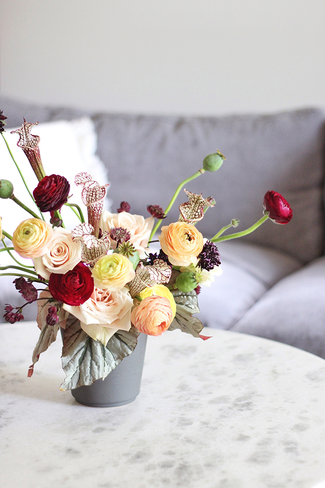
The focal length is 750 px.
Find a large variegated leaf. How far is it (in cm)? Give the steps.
Pixel: (92, 354)
Endpoints: (63, 366), (139, 333)
Span in pixels = √((139 − 63)² + (366 − 333)²) = 83 px
Real span ≈ 11.4 cm
Distance = focal length × real span ÷ span in pixels = 750 × 11.4 ÷ 83 = 103.0 cm
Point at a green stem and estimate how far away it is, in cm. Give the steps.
Pixel: (174, 198)
Endpoints: (149, 240), (201, 168)
Span in pixels = √((201 − 149)² + (240 − 168)²) = 89 px
Real span ≈ 12.9 cm
Distance = focal length × real span ÷ span in pixels = 750 × 12.9 ÷ 89 = 108.7 cm
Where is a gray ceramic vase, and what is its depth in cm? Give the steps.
Pixel: (116, 382)
Endpoints: (88, 406), (147, 337)
Span in pixels = √((147 − 88)² + (406 − 337)²) = 91 px
Real span ≈ 13.3 cm
Distance = focal length × real span ÷ span in pixels = 750 × 13.3 ÷ 91 = 109.6 cm
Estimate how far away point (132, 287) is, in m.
1.018
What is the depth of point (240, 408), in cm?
108.2
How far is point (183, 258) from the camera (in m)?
1.011
